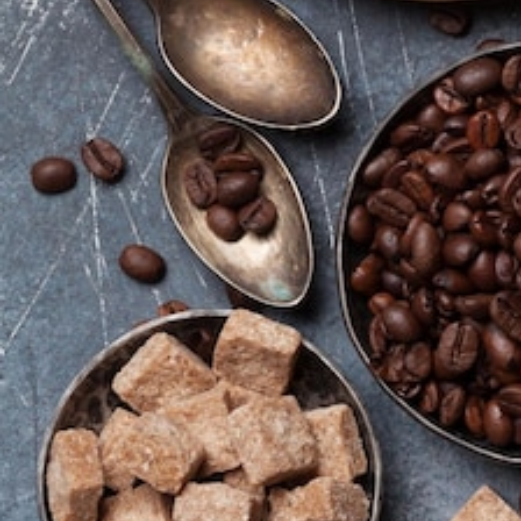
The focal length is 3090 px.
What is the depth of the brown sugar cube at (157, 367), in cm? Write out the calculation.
Edge pixels: (131, 410), (192, 350)
Actual size ≈ 2.0 cm
Size in pixels = √((192 − 131)² + (410 − 350)²) = 86 px
Depth = focal length × actual size ÷ size in pixels = 3090 × 2.0 ÷ 86 = 71.9 cm
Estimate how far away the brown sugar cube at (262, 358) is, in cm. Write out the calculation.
Edge pixels: (216, 341), (295, 365)
Actual size ≈ 1.9 cm
Size in pixels = √((295 − 216)² + (365 − 341)²) = 83 px
Depth = focal length × actual size ÷ size in pixels = 3090 × 1.9 ÷ 83 = 70.7 cm
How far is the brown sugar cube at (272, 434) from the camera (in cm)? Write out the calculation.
Edge pixels: (271, 397), (271, 487)
Actual size ≈ 2.1 cm
Size in pixels = 487 − 397 = 90 px
Depth = focal length × actual size ÷ size in pixels = 3090 × 2.1 ÷ 90 = 72.1 cm
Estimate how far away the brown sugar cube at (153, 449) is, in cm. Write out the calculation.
Edge pixels: (123, 434), (197, 471)
Actual size ≈ 1.9 cm
Size in pixels = √((197 − 123)² + (471 − 434)²) = 83 px
Depth = focal length × actual size ÷ size in pixels = 3090 × 1.9 ÷ 83 = 70.7 cm
